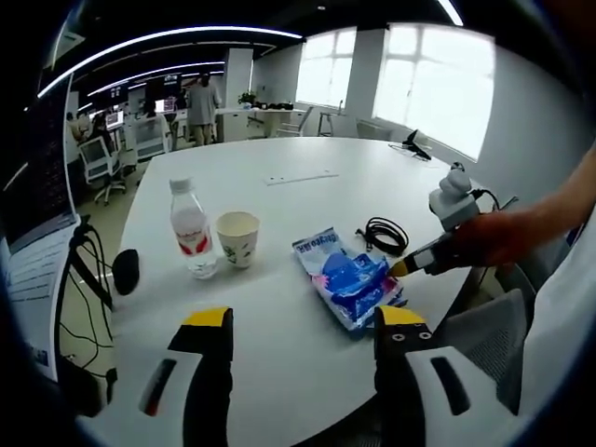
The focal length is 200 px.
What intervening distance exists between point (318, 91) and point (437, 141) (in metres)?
2.864

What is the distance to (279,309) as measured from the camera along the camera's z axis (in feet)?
0.906

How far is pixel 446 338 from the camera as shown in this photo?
226 millimetres

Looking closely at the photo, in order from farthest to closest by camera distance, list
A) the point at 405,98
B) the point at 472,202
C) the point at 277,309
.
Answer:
the point at 405,98, the point at 277,309, the point at 472,202

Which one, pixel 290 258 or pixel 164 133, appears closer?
pixel 290 258

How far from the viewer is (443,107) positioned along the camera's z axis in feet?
5.719

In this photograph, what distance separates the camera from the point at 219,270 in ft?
1.040

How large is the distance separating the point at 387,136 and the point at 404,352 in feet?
10.182

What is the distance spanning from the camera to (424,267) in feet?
0.798

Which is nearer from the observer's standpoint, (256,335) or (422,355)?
(422,355)

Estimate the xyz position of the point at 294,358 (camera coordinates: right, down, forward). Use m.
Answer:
(-0.012, 0.180, 0.216)

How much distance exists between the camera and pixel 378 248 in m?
0.402

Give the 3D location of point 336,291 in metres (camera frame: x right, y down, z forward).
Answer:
(0.049, 0.103, 0.284)

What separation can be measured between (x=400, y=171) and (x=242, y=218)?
0.895 m

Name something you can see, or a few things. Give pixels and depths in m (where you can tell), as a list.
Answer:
- paper cup (237, 238): 0.279 m
- clear plastic water bottle (192, 229)

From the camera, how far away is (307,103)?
154.11 inches

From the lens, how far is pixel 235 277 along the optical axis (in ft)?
1.024

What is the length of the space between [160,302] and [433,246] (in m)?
0.426
